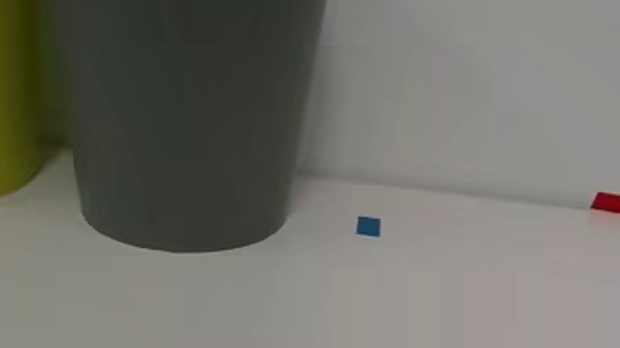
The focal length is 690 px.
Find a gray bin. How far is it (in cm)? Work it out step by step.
Location: (187, 62)
Edge pixels: (51, 51), (306, 90)
Span in the image = √((306 − 51)² + (90 − 51)²) = 258 px
True span ≈ 17.0 cm
Distance = focal length × true span ÷ span in the image = 690 × 17.0 ÷ 258 = 45.5 cm
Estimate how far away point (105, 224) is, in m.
0.485
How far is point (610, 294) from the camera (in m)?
0.521
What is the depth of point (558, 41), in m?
0.610
